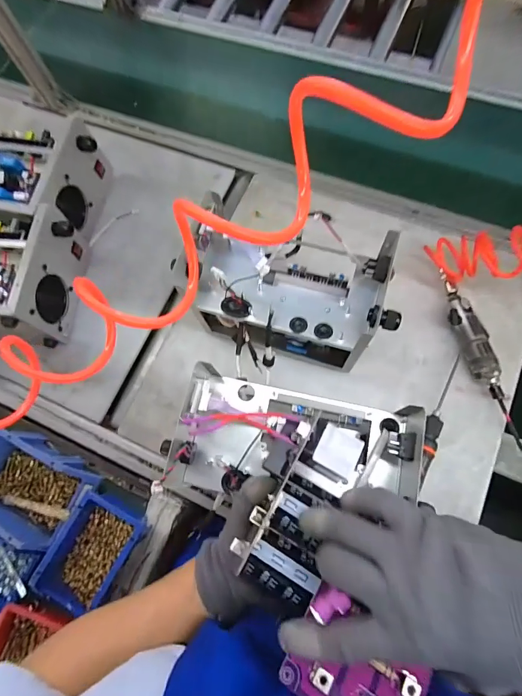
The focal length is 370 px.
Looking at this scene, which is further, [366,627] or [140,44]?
[140,44]

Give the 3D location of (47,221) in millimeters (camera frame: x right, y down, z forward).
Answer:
(-364, -216, 628)

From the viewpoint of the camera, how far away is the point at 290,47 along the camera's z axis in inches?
36.37

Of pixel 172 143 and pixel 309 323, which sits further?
pixel 172 143

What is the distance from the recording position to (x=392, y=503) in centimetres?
23.8

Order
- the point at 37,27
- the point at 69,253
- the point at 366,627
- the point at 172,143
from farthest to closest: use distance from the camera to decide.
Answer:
the point at 37,27 → the point at 172,143 → the point at 69,253 → the point at 366,627

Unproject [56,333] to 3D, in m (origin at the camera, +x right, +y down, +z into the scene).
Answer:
(-0.375, -0.027, 0.676)

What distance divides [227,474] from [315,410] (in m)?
0.17

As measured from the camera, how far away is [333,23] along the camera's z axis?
0.93 m

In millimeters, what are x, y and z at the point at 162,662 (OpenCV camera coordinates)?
(-73, 233, 273)

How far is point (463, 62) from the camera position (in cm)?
22.1

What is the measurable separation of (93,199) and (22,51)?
0.34 metres

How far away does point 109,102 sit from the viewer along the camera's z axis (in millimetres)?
880

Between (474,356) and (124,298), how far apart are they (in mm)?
638

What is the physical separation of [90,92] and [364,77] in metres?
0.66

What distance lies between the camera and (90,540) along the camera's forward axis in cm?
55.9

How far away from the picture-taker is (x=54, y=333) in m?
0.67

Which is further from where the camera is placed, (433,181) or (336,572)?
(433,181)

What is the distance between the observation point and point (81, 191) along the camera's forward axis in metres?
0.72

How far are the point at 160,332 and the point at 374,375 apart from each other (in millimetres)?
413

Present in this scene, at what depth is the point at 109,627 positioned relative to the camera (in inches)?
13.34

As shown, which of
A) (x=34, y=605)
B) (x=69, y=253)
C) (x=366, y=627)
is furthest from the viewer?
(x=69, y=253)

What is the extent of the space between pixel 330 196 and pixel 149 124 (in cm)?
49.3
